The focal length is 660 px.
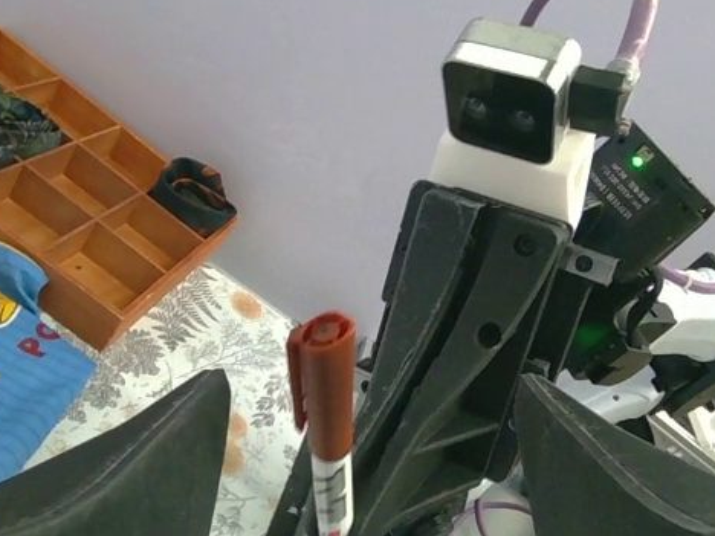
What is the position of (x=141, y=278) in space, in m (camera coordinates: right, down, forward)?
(-0.212, 0.011, 0.655)

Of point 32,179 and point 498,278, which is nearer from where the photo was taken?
point 498,278

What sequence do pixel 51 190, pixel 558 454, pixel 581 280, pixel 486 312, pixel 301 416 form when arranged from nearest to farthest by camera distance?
pixel 558 454 < pixel 301 416 < pixel 486 312 < pixel 581 280 < pixel 51 190

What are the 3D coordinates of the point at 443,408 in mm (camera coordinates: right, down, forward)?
(28, 45, 209)

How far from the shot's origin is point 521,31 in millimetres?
224

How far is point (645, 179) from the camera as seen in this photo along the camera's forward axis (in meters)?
0.28

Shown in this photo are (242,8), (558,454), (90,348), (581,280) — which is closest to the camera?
(558,454)

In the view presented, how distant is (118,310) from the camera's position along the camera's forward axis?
57.4cm

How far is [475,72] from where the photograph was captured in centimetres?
22.2

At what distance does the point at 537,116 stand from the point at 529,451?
0.435ft

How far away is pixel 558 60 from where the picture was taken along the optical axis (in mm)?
215

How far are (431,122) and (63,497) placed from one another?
2.313 feet

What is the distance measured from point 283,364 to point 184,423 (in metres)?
0.63

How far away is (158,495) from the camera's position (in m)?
0.10

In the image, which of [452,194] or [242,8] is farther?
[242,8]

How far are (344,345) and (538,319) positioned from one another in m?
0.12

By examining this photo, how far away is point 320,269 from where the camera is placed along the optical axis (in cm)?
84.4

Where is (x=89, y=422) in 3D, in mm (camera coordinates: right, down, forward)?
(-217, 126, 534)

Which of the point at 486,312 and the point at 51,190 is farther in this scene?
the point at 51,190

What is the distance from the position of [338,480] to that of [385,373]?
2.09 inches

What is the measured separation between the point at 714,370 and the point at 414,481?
41.7 cm

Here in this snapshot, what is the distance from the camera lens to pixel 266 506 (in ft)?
1.91

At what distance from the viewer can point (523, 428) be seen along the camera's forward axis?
5.27 inches
